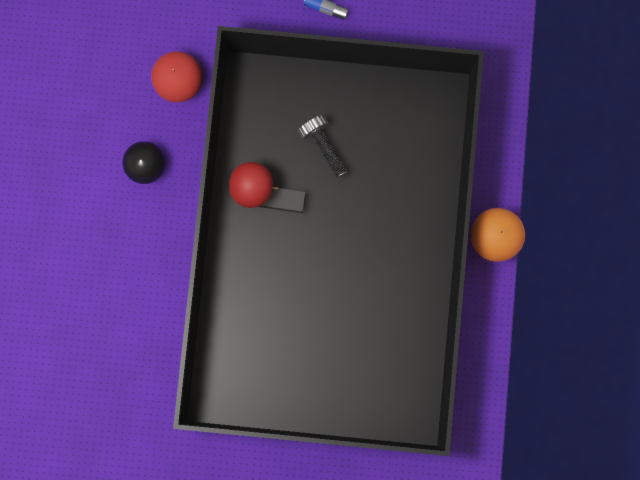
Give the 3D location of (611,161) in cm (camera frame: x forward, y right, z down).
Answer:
(275.1, 68.1, -18.3)

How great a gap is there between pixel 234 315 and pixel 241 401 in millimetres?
133

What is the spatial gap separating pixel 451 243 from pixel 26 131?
696mm

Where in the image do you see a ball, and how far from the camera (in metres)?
(144,162), 1.797 metres

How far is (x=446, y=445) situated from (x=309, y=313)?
302mm

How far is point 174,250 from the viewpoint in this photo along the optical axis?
184.9 cm

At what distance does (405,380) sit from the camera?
1.824 metres

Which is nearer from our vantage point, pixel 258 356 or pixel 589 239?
pixel 258 356

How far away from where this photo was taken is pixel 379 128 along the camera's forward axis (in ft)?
6.124

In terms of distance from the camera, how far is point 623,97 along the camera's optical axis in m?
2.767

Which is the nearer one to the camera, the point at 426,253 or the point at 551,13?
the point at 426,253

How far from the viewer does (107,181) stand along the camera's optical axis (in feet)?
6.104

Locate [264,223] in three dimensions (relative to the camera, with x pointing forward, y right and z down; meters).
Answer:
(1.850, -0.087, -0.026)

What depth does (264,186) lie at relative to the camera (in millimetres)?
1773

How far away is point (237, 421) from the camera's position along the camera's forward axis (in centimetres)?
181.7

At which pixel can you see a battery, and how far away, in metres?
[328,8], 1.870 metres

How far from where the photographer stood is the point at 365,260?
1.844 m

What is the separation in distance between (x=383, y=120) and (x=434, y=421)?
1.570ft
